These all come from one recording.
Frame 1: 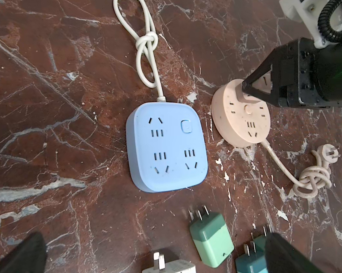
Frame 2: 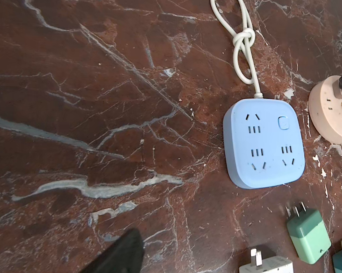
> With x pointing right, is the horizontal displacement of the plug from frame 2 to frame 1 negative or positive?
negative
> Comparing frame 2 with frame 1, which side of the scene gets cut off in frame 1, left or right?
left
